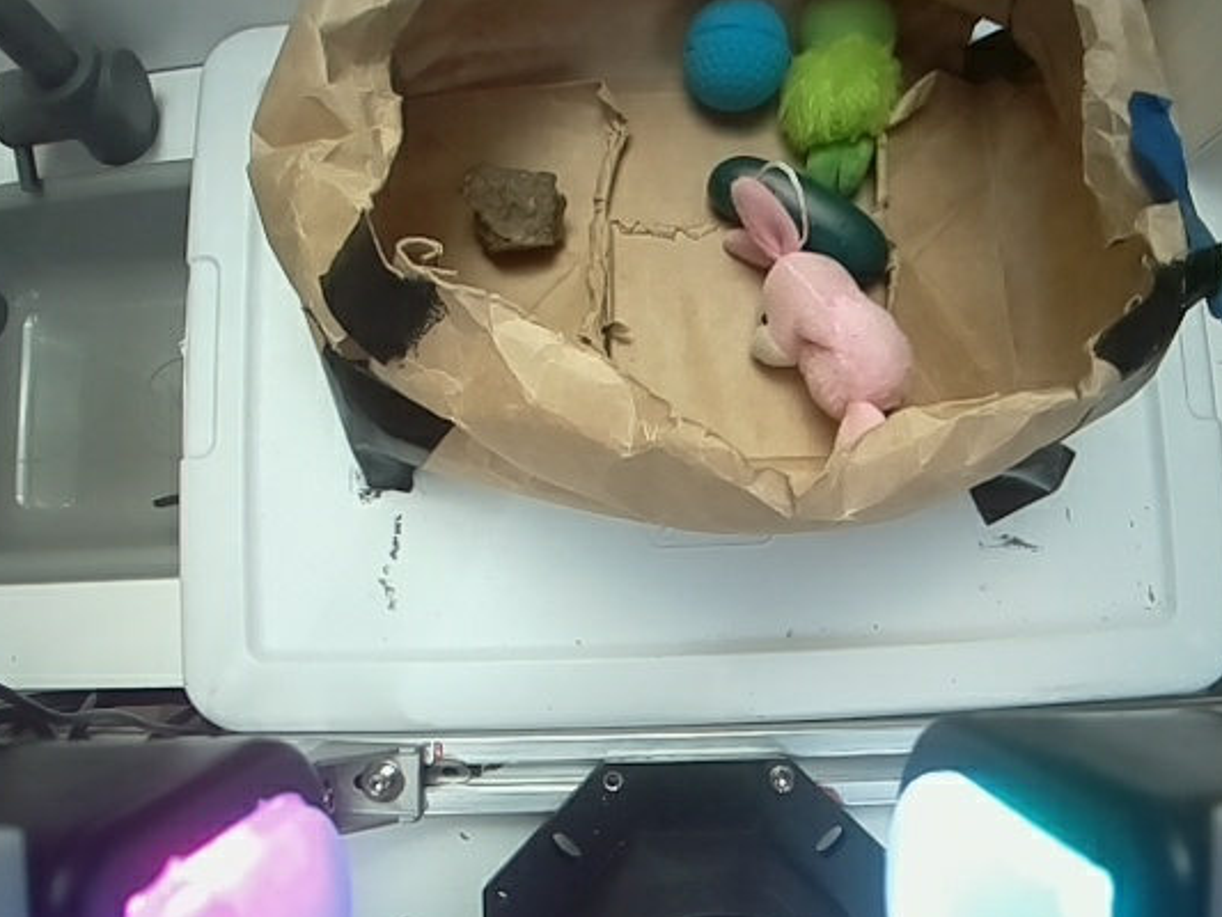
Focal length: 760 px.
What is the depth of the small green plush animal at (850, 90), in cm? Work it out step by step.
True size ≈ 4.1 cm
Opposite edges: (789, 74), (895, 103)
Apparent size = √((895 - 789)² + (103 - 74)²) = 110 px
Distance = focal length × true size / apparent size = 760 × 4.1 / 110 = 28.3 cm
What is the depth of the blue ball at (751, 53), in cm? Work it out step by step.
True size ≈ 3.9 cm
Opposite edges: (684, 53), (789, 53)
Apparent size = 789 - 684 = 105 px
Distance = focal length × true size / apparent size = 760 × 3.9 / 105 = 28.2 cm
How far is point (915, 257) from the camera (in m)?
0.291
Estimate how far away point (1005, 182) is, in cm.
28.9
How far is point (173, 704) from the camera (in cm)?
30.9
